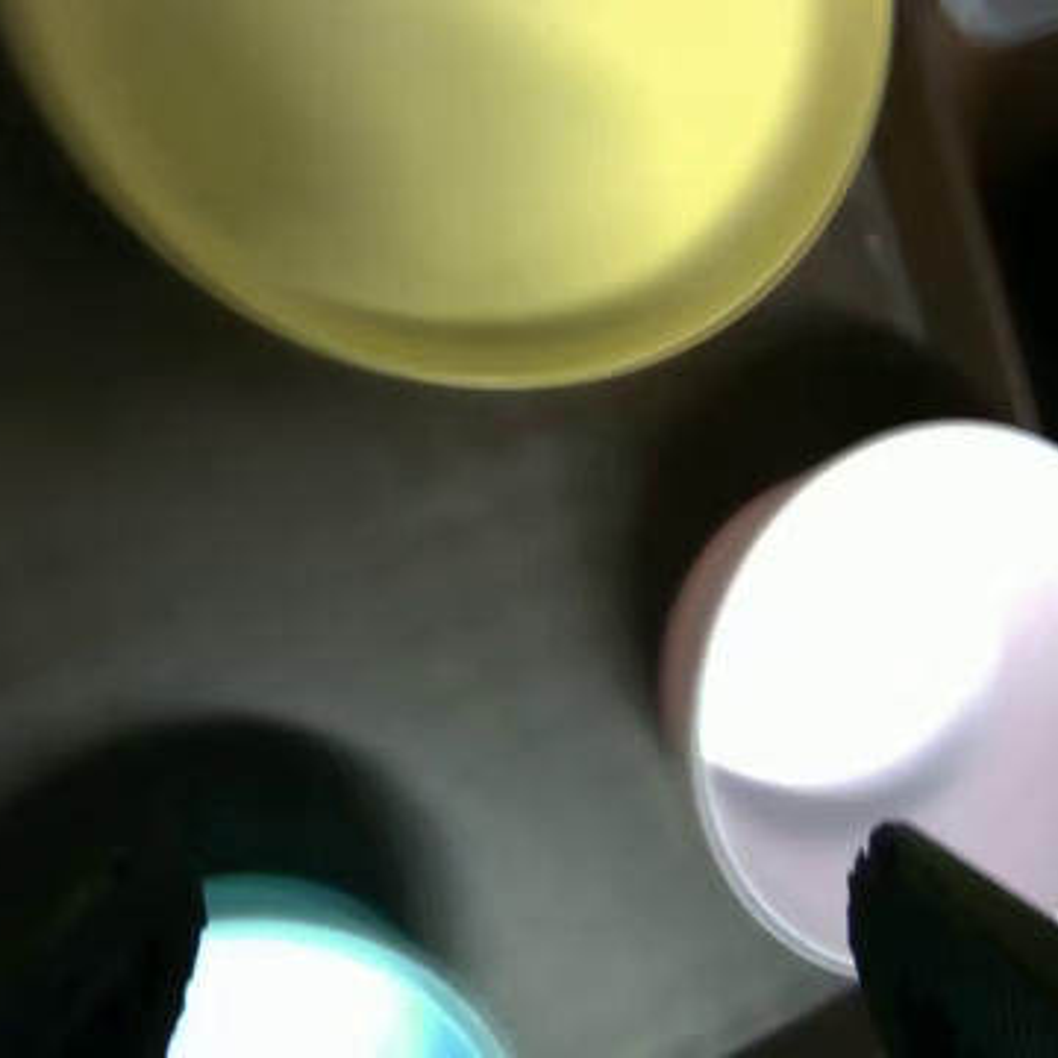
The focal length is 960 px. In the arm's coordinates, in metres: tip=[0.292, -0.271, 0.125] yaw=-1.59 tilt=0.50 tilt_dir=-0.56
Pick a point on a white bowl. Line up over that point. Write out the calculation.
White bowl: pixel (918, 662)
Where the gripper would land: (369, 659)
Error right in the image ≈ 0.142 m
Error up in the image ≈ -0.004 m
Image right, in the arm's axes = (cos(yaw), sin(yaw)) = (cos(-1.59), sin(-1.59)) = (-0.019, -1.000)
Image up, in the arm's axes = (-sin(yaw), cos(yaw)) = (1.000, -0.019)
Move = error right × image right + error up × image up = 0.142 × (-0.019, -1.000) + (-0.004) × (1.000, -0.019) = (-0.007, -0.142) m
Target = tip + move = (0.292, -0.271) + (-0.007, -0.142) = (0.285, -0.413) m
Length of the move = √((-0.007)² + (-0.142)²) = 0.142 m
Already lined up (within 0.02 m)? 0.142 ≥ 0.02, so no
